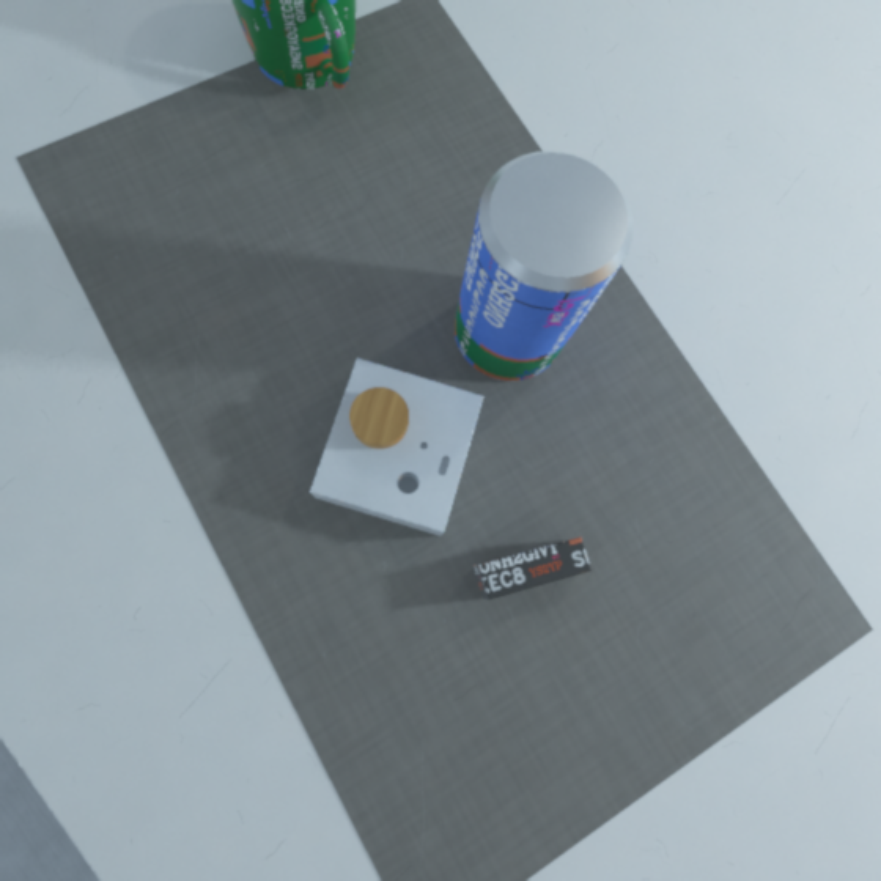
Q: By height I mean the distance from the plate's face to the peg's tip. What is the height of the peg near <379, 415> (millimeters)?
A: 11
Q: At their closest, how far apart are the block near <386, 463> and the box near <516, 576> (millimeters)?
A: 25
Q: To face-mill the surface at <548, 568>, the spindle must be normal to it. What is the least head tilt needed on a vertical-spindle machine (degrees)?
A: 0
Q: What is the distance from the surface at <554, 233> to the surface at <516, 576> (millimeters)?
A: 168
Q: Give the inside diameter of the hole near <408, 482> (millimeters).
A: 12
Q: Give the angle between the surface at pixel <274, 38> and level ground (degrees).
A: 87
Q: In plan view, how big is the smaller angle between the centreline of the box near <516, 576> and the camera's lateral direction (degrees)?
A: 15
